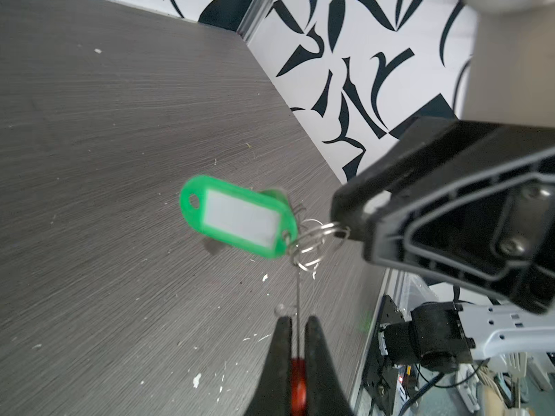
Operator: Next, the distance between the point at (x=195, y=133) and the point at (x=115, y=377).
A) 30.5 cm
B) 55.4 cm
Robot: A)
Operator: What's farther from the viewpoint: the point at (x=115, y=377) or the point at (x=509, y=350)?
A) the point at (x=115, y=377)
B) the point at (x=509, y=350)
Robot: B)
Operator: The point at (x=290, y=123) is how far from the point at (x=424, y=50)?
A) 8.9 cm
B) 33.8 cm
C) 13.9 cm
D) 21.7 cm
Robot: B)
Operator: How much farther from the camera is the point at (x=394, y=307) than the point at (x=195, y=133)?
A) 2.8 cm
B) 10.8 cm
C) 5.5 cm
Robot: B)
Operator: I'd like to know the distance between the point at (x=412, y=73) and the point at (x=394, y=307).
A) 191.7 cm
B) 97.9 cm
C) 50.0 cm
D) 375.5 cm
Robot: C)
